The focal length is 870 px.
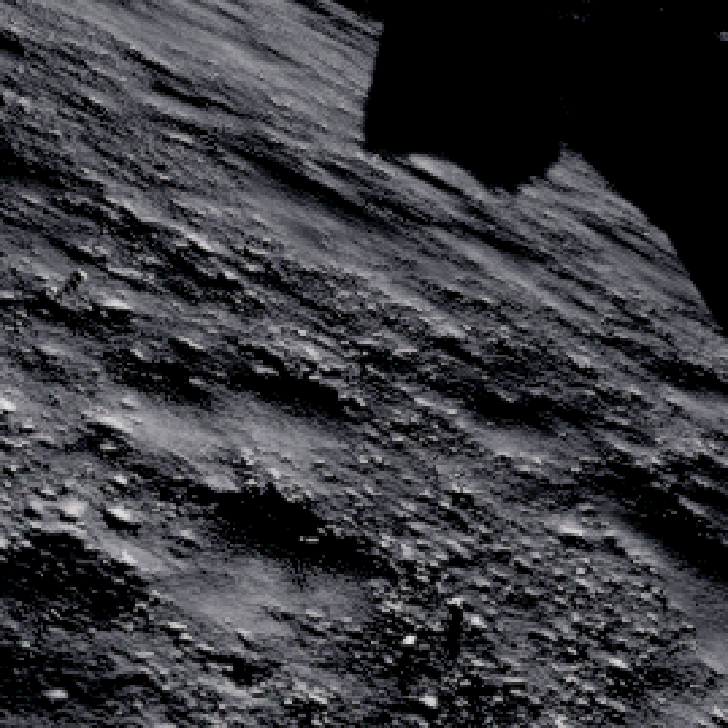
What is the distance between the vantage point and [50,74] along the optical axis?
6.72 m

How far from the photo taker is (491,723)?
269 cm

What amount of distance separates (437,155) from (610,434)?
16.5 ft

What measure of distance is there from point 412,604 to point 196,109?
531cm

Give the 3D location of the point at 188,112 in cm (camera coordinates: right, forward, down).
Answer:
(-126, 726, -180)

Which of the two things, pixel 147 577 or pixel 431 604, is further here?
pixel 431 604

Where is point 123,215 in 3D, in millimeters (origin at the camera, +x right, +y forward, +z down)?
(-1268, 5157, -743)

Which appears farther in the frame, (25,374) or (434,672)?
(25,374)

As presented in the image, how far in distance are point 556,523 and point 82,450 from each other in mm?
2098

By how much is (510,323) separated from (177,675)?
4.14m

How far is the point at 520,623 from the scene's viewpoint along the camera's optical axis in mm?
3220

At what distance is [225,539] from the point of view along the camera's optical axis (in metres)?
3.06

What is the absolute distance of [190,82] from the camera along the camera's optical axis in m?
8.06

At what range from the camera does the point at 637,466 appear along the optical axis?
488cm

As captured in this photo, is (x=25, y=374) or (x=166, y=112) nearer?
(x=25, y=374)

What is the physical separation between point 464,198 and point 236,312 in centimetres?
427

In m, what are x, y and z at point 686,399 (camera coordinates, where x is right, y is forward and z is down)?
(2.39, 6.22, 0.27)

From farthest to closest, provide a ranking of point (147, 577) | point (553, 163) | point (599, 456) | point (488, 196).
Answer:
point (553, 163) > point (488, 196) > point (599, 456) > point (147, 577)

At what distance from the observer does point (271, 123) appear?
7992mm

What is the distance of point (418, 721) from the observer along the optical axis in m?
2.59

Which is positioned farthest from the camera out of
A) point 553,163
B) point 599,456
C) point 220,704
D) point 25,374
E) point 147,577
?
point 553,163

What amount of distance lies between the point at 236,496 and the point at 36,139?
3191 millimetres

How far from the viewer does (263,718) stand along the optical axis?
2414 millimetres
